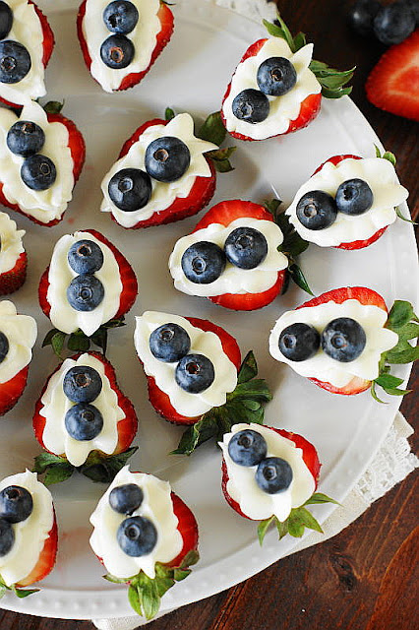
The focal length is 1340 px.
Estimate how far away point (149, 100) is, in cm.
48.1
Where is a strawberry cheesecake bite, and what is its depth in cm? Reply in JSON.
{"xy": [144, 537], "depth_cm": 42.3}
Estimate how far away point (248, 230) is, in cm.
44.8
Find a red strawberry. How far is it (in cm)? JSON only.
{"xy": [163, 397], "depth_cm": 45.2}
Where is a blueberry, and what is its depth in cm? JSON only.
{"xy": [203, 262], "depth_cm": 44.7}
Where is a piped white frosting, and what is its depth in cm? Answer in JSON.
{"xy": [326, 361], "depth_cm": 43.9}
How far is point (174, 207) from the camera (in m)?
0.466
